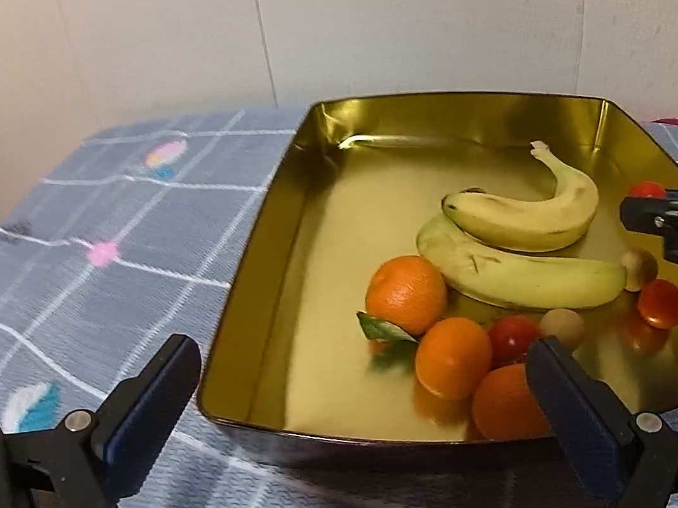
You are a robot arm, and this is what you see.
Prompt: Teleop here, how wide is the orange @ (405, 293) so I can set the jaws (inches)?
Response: 1.5 inches

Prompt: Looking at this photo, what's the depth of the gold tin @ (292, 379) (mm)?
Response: 187 millimeters

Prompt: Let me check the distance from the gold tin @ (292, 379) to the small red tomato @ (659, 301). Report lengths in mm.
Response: 204 millimeters

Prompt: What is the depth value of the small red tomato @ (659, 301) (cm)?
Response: 16.6 centimeters

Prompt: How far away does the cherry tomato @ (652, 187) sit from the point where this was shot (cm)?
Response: 18.0 centimeters

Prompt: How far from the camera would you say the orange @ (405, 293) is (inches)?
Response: 7.2 inches

